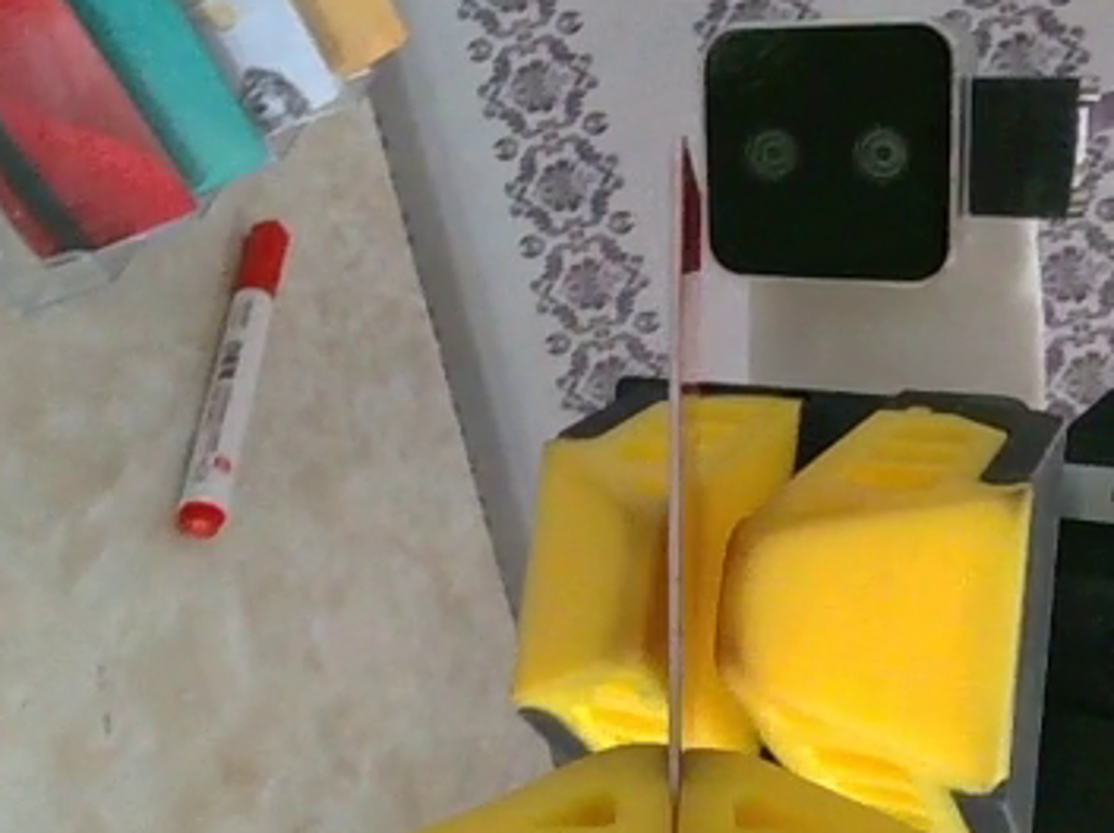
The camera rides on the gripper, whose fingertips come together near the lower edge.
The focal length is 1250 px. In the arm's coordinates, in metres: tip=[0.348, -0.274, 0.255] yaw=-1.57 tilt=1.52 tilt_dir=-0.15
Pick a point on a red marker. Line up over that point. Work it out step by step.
Red marker: pixel (225, 383)
Going straight down, the gripper lands: left of the picture
Error right in the picture ≈ 0.127 m
Error up in the picture ≈ 0.309 m
Picture right, in the arm's axes = (cos(yaw), sin(yaw)) = (cos(-1.57), sin(-1.57)) = (0.001, -1.000)
Picture up, in the arm's axes = (-sin(yaw), cos(yaw)) = (1.000, 0.001)
Move = error right × picture right + error up × picture up = 0.127 × (0.001, -1.000) + 0.309 × (1.000, 0.001) = (0.309, -0.127) m
New position = tip + move = (0.348, -0.274) + (0.309, -0.127) = (0.657, -0.401) m
Length of the move = √(0.309² + (-0.127)²) = 0.334 m
Lined up before moving (within 0.02 m)? 0.334 ≥ 0.02, so no
